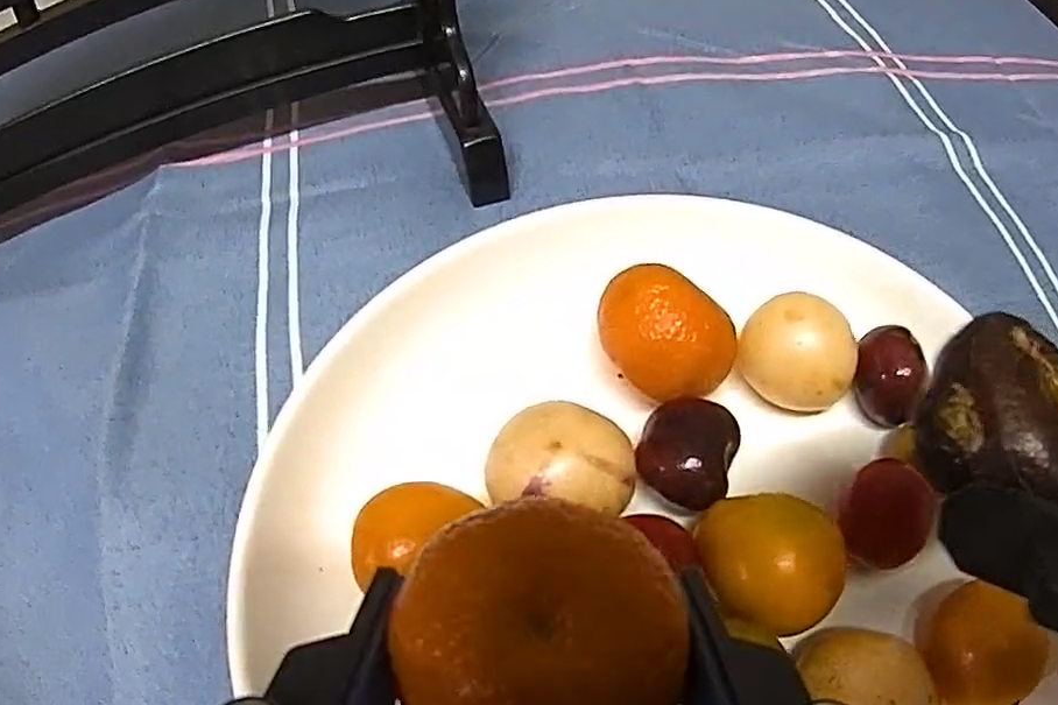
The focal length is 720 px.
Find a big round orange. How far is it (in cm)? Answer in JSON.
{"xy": [537, 636], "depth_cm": 8.8}
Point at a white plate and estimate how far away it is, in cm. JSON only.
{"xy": [486, 331], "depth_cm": 22.3}
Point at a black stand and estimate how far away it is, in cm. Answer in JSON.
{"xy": [142, 110], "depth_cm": 26.6}
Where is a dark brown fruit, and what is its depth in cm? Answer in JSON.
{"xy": [1003, 415], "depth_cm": 10.5}
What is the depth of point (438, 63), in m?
0.28
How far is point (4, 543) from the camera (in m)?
0.20
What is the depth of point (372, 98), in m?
0.33
